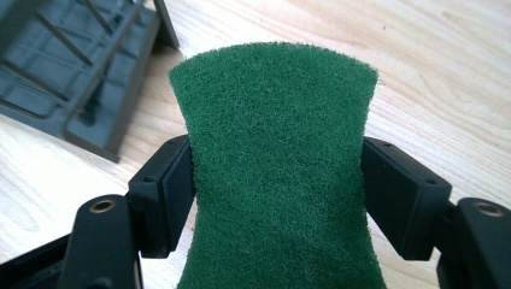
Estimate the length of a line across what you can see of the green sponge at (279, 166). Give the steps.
Physical span: about 5.5 cm
Endpoints: (194, 169), (359, 164)
Apparent span = sqrt((359 - 194)^2 + (169 - 164)^2) = 165 px
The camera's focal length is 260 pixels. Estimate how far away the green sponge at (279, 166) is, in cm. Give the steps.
Distance from the camera = focal length * physical span / apparent span = 260 * 5.5 / 165 = 8.7 cm
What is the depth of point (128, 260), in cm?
4.9
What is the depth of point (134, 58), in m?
0.153
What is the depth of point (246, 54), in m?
0.079
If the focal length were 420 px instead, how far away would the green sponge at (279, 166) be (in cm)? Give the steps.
Distance from the camera = focal length * physical span / apparent span = 420 * 5.5 / 165 = 14.0 cm
